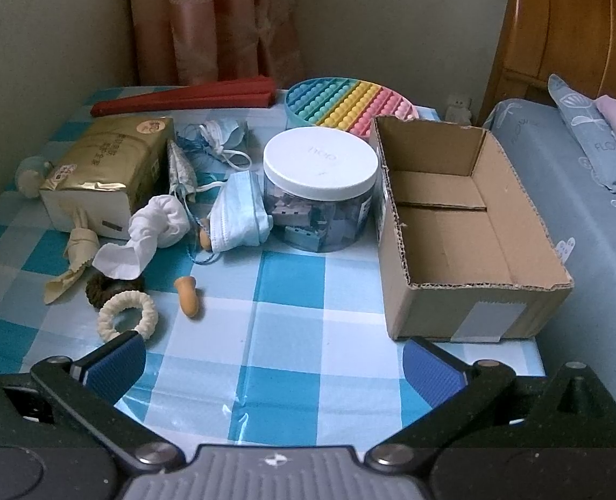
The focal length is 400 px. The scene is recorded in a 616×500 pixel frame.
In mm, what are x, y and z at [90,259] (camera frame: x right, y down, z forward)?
(-183, 9, 303)

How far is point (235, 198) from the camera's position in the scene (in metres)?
0.342

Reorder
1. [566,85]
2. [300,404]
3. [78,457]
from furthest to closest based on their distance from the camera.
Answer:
[566,85] > [300,404] > [78,457]

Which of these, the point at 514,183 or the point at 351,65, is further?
the point at 351,65

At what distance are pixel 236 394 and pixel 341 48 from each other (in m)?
1.179

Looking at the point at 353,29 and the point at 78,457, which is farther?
the point at 353,29

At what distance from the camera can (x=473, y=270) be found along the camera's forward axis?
1.138 feet

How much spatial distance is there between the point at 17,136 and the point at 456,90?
1268 mm

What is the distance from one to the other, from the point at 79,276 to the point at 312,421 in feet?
0.733

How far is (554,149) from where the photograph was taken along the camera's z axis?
0.814 meters

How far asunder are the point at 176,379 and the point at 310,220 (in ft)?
0.543

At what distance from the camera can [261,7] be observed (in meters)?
0.773

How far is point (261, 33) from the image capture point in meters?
0.811

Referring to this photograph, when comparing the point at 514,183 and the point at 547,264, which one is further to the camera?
the point at 514,183

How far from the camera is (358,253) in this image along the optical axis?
0.356 meters

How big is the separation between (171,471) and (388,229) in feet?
0.898

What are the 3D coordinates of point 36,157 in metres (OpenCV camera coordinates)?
(-0.296, -0.102, 0.358)

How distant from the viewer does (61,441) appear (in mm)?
51

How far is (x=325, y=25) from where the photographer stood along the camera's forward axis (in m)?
1.105

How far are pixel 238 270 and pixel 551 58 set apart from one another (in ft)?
3.769

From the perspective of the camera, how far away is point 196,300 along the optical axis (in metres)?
0.292

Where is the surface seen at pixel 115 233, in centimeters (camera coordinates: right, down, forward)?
(-17.4, -1.5, 33.5)

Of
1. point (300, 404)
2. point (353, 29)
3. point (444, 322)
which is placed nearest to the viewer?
point (300, 404)
